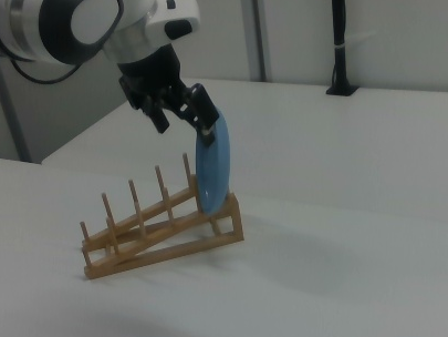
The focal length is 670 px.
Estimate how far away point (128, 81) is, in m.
0.874
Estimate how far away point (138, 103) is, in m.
0.975
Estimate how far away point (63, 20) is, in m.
0.696
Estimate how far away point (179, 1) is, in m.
0.829
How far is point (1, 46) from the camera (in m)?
0.754
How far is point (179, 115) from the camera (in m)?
0.909
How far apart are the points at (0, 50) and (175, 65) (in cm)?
21.6
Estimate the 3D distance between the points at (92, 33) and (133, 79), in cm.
14.1
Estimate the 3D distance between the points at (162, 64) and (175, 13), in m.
0.069
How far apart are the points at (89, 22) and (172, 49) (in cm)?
16.8
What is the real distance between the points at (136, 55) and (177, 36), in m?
0.056
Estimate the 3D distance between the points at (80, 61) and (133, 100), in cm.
22.3
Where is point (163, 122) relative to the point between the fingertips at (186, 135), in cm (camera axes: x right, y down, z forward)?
-3.6, -2.2, 1.6
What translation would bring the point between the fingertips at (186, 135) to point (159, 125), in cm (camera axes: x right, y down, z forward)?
-4.0, -1.7, 1.3
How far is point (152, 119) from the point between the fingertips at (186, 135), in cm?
5.5
